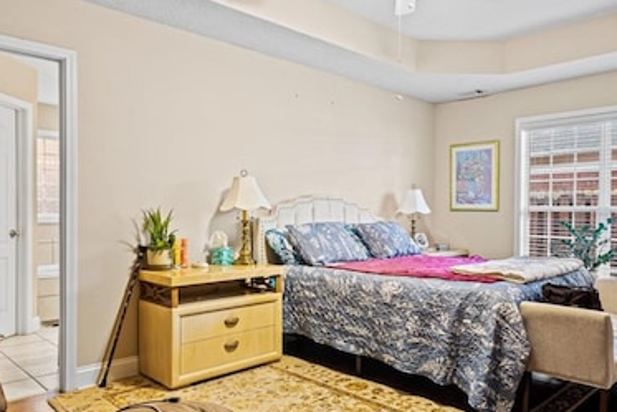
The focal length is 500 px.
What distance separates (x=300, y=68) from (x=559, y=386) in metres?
3.30

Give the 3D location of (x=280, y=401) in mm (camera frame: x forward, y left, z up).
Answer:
(2946, 153, -1153)

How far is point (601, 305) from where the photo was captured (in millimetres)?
3003

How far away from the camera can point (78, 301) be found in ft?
10.9

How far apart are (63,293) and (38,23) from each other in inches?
64.2

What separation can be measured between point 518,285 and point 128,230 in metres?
2.58

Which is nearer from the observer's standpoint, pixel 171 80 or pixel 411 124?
pixel 171 80

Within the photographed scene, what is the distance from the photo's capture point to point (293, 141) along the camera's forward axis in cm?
450

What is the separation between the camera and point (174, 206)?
3771 millimetres

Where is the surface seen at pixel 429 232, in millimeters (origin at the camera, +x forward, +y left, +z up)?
(5842, -1465, -322)

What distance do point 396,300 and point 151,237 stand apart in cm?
174

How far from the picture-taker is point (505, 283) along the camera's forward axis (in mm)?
2851

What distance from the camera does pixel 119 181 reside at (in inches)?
138

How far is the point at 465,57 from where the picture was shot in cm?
456

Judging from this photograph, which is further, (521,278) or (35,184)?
(35,184)

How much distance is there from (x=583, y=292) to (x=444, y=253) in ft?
6.94

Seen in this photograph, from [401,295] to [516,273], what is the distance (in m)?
0.73

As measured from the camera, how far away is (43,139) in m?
6.34

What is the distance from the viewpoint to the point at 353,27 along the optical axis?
13.3 ft

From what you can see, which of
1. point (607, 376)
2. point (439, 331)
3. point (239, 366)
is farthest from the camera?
point (239, 366)

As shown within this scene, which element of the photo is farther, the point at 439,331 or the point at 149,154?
the point at 149,154

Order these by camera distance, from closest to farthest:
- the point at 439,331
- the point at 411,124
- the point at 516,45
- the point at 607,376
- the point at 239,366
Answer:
the point at 607,376
the point at 439,331
the point at 239,366
the point at 516,45
the point at 411,124

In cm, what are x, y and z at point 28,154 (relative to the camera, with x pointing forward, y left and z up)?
(491, 252, 46)
